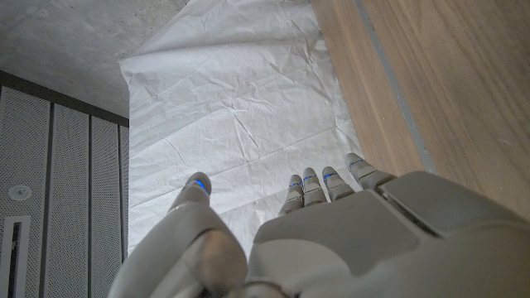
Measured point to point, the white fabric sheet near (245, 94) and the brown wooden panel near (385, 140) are 43.5 cm apart.
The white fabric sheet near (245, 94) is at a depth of 61.8 cm.
